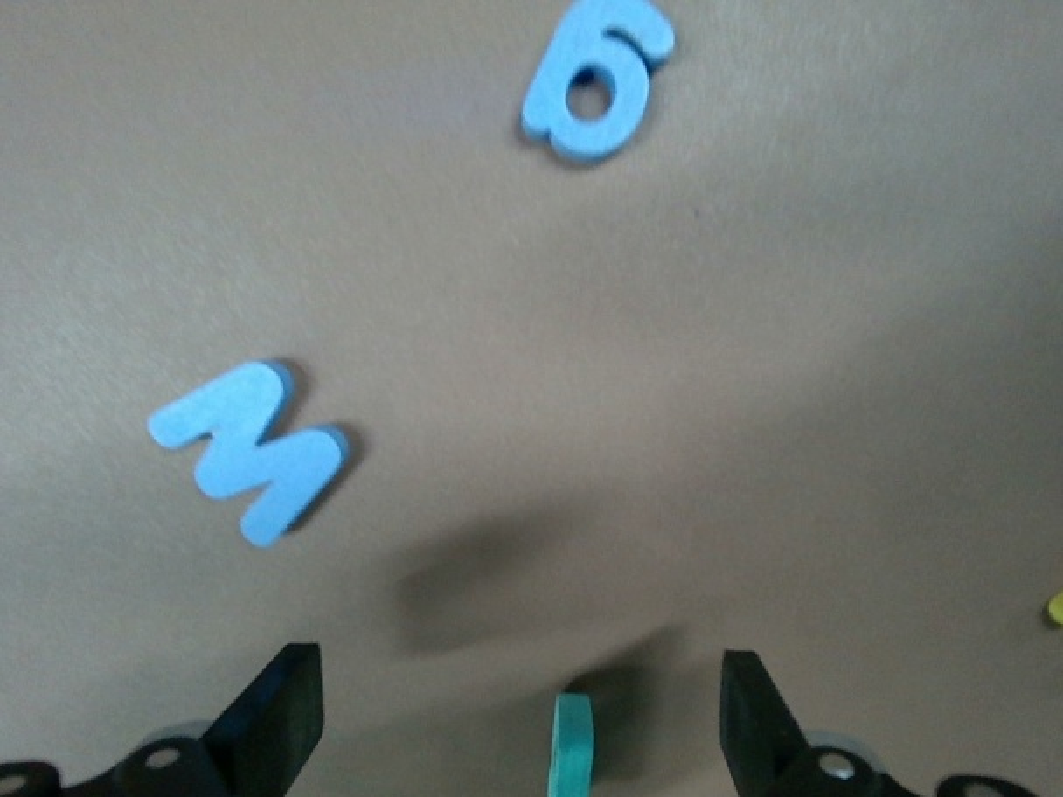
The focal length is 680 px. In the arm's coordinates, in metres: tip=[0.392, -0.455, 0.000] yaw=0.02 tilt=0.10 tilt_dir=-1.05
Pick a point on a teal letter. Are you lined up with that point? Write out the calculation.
Teal letter: pixel (570, 764)
Where the gripper would land: (522, 665)
Gap right in the image ≈ 0.011 m
Gap up in the image ≈ -0.011 m
Image right, in the arm's axes = (cos(yaw), sin(yaw)) = (cos(0.02), sin(0.02)) = (1.000, 0.020)
Image up, in the arm's axes = (-sin(yaw), cos(yaw)) = (-0.020, 1.000)
Move = gap right × image right + gap up × image up = 0.011 × (1.000, 0.020) + (-0.011) × (-0.020, 1.000) = (0.011, -0.011) m
Target = tip + move = (0.392, -0.455) + (0.011, -0.011) = (0.403, -0.466) m
Length of the move = √(0.011² + (-0.011)²) = 0.016 m
Lined up (within 0.02 m)? 0.016 < 0.02, so yes
